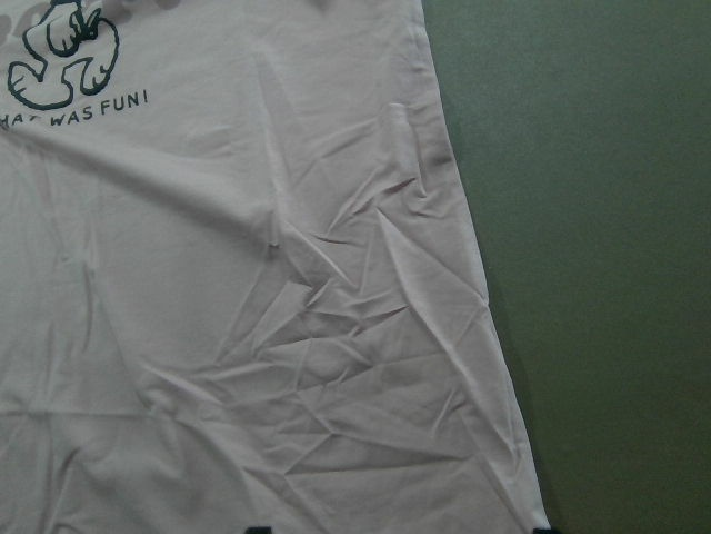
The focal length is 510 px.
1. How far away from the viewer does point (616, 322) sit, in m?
around 0.250 m
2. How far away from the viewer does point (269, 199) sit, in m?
around 0.292 m
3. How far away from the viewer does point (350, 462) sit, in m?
around 0.257 m
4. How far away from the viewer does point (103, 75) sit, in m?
around 0.337 m
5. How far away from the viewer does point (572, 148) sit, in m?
around 0.273 m
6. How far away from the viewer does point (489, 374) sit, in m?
around 0.249 m
